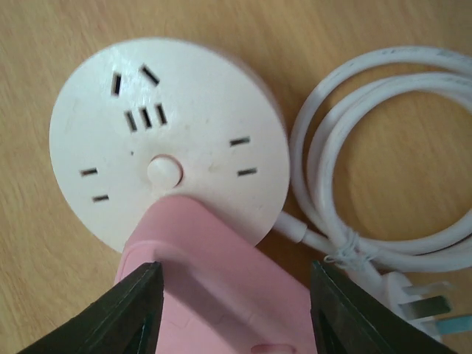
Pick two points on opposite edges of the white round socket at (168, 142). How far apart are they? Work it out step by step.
Real size ~ 9.6 cm
Edges: (50, 149), (285, 136)
Apparent size = sqrt((285 - 50)**2 + (149 - 136)**2) = 235 px
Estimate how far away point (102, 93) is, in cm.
10.7
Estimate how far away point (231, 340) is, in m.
0.107
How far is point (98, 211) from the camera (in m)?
0.128
